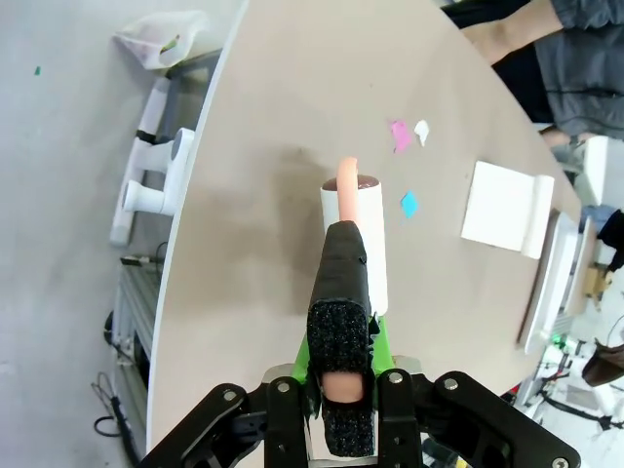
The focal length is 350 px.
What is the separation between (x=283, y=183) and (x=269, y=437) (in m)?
0.198

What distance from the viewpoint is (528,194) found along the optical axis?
40.1cm

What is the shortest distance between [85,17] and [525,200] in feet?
3.791

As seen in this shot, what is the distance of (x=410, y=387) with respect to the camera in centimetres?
9.8

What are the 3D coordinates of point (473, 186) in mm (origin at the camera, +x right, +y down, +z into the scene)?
(199, -85, 422)

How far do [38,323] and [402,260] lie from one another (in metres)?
1.063

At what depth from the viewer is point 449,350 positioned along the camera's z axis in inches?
19.40

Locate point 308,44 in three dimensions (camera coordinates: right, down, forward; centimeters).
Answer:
(-0.8, -15.8, 23.6)

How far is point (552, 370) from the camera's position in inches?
71.37

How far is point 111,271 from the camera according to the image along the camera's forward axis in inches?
36.79

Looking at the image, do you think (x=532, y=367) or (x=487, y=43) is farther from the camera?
(x=532, y=367)

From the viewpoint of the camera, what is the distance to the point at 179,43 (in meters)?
0.678

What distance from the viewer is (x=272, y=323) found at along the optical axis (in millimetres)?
277

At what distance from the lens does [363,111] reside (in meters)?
0.284

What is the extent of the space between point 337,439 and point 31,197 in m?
1.047

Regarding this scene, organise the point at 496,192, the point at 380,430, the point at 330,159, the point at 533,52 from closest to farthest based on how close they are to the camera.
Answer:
the point at 380,430, the point at 330,159, the point at 496,192, the point at 533,52

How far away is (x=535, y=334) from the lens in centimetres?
86.3

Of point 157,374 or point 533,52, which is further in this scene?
point 533,52

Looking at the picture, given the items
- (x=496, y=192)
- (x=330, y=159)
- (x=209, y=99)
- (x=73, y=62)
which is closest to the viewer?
(x=209, y=99)

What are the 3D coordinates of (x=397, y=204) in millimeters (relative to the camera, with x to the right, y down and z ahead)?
(76, -47, 338)

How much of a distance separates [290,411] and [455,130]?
0.379m

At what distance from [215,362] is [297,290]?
0.088 metres

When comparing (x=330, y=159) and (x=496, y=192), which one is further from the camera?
(x=496, y=192)
